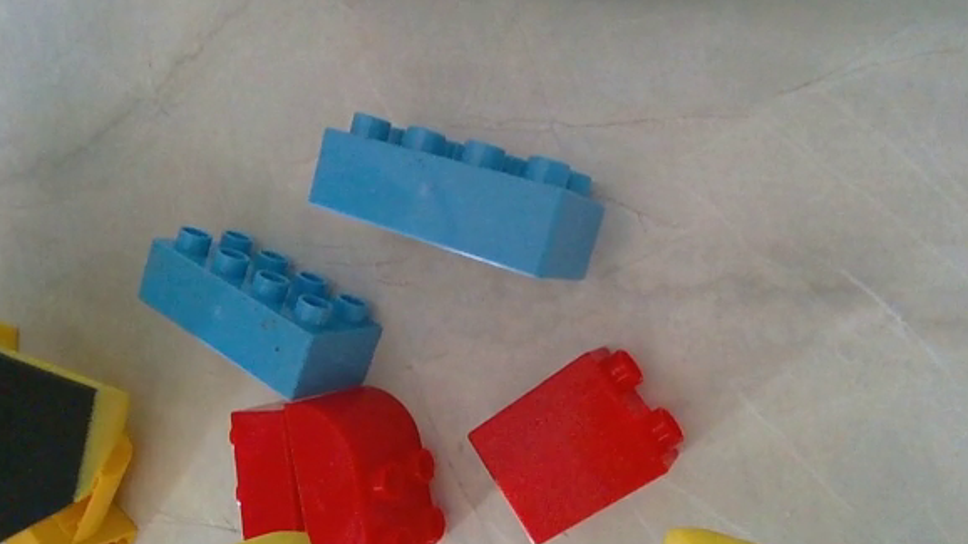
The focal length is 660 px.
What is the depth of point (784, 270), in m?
0.144
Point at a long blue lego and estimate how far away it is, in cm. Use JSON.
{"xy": [525, 215], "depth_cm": 13.6}
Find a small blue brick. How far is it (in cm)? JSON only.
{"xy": [305, 340], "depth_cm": 16.4}
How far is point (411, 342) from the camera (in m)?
0.187
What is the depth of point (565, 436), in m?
0.152
